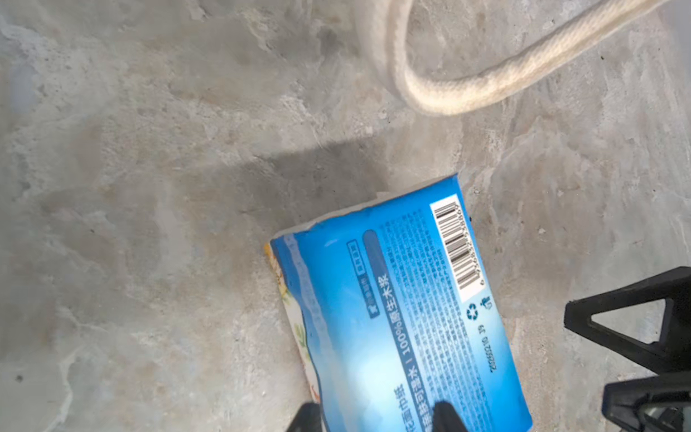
Tell me: the surface at [685, 30] or the pack at [400, 326], which is nearer the camera?
the pack at [400, 326]
Tell me: the surface at [512, 200] or the surface at [22, 195], which is nearer the camera?
the surface at [22, 195]
Tell me: the surface at [231, 319] or the surface at [506, 219], which is nearer the camera?
the surface at [231, 319]
How far back from the lens is the surface at [256, 304]?
about 0.208 m
For this image, determine the depth of the surface at [118, 241].
about 0.188 m
